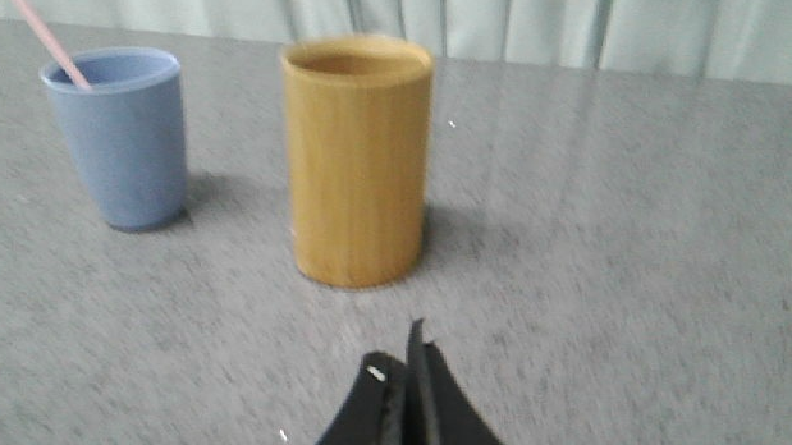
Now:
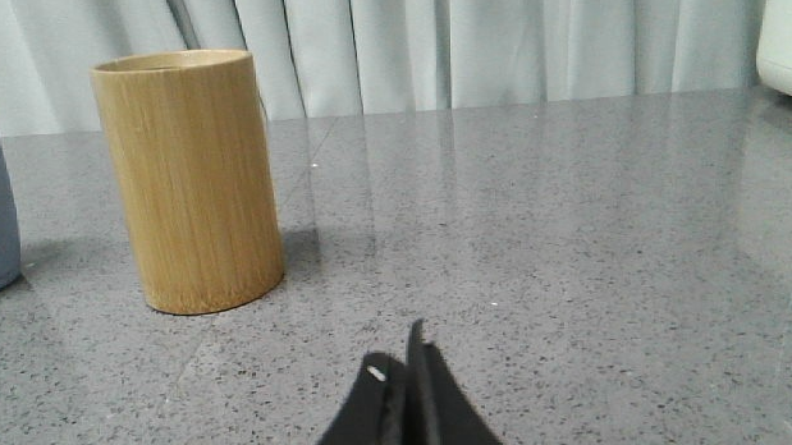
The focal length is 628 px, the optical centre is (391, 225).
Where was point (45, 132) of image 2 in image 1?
[195, 33]
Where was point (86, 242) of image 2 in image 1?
[239, 180]
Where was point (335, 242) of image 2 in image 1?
[471, 230]
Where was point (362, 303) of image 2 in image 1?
[494, 309]
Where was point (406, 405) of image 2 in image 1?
on the gripper
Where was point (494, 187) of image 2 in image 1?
[637, 187]
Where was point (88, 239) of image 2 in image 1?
[241, 177]
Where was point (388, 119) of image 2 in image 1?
[530, 73]
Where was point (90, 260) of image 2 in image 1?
[244, 203]
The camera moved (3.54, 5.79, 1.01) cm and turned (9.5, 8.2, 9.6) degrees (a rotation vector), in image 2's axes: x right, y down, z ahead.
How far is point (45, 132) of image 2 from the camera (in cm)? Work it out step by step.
Match in image 1: (195, 33)
Lens distortion: small
Without the rotation = (195, 33) rotated by (-9.5, -8.2, -9.6) degrees = (78, 177)
Parallax in y = 177 − 132 = 45 px
Pixels from centre = 177 − 225 = -48 px
Depth = (focal length × move down − pixels from centre × move ahead) ÷ parallax = (628 × 5.79 − (-48) × 1.01) ÷ 45 = (3636.12 − (-48.48)) ÷ 45 = 3684.6 ÷ 45 = 81.9 cm
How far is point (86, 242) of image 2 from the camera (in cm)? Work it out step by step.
Match in image 1: (239, 180)
Lens distortion: small
Without the rotation = (239, 180) rotated by (-9.5, -8.2, -9.6) degrees = (142, 320)
Parallax in y = 320 − 242 = 78 px
Pixels from centre = 320 − 225 = 95 px
Depth = (focal length × move down − pixels from centre × move ahead) ÷ parallax = (628 × 5.79 − 95 × 1.01) ÷ 78 = (3636.12 − 95.95) ÷ 78 = 3540.17 ÷ 78 = 45.4 cm
